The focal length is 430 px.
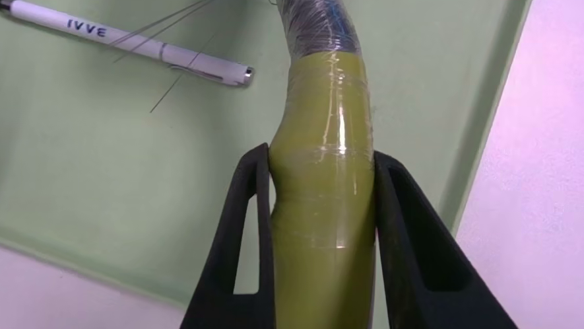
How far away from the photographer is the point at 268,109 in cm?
21.8

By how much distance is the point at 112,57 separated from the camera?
0.222m

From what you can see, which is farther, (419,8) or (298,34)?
(419,8)

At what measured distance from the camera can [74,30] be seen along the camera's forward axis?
0.708ft

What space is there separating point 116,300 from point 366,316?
13.4 cm

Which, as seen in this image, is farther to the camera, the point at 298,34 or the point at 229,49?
the point at 229,49

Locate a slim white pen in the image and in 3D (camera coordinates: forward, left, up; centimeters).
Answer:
(124, 41), at (21.6, 8.5, 6.2)

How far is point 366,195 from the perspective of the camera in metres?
0.149

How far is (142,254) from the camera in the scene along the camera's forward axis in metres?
0.214

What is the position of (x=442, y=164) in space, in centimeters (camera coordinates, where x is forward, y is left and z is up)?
(21.4, -7.6, 0.0)

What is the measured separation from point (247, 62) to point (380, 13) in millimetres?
73

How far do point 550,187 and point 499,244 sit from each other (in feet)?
0.126

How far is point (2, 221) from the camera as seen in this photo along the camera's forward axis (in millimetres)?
216

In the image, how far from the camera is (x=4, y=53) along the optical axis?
223 mm

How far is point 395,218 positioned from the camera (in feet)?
0.419

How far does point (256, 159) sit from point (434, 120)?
104 mm

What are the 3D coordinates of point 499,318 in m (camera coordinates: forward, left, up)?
(0.095, -0.047, -0.035)

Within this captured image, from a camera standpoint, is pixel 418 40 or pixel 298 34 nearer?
pixel 298 34
